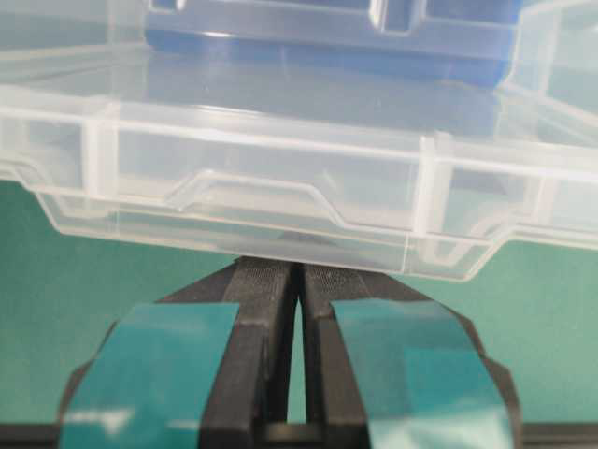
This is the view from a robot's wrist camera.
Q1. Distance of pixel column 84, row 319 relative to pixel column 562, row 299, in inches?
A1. From pixel column 562, row 299 to pixel column 84, row 319 it is 9.3 inches.

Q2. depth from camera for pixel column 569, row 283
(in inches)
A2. The z-distance from the camera to pixel column 569, row 283 is 10.9 inches.

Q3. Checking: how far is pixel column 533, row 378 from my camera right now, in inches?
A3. From the viewpoint of this photo, pixel column 533, row 378 is 11.5 inches away.

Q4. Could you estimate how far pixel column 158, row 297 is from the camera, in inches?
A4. The z-distance from the camera to pixel column 158, row 297 is 11.8 inches.

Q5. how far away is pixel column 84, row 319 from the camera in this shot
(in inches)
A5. The depth of pixel column 84, row 319 is 12.2 inches.

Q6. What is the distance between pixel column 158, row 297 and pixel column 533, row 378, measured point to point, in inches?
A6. As the crow flies, pixel column 158, row 297 to pixel column 533, row 378 is 7.5 inches.

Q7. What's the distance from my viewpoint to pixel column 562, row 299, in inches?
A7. The camera's distance to pixel column 562, row 299 comes out to 11.0 inches.

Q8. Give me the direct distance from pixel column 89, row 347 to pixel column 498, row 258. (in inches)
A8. The distance from pixel column 89, row 347 to pixel column 498, row 258 is 8.3 inches.

